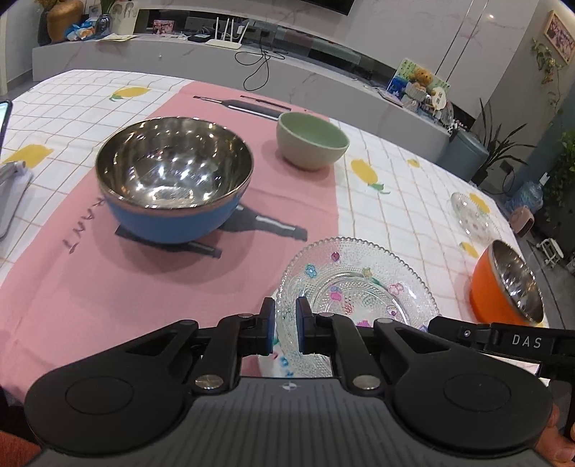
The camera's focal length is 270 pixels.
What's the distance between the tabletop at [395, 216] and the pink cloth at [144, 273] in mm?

303 mm

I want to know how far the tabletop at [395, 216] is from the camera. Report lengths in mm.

340 mm

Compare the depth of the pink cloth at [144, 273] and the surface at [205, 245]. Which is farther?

the surface at [205, 245]

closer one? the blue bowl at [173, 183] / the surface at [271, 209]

the blue bowl at [173, 183]

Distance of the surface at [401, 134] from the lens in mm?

1400 mm

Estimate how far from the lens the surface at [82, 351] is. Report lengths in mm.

130 mm

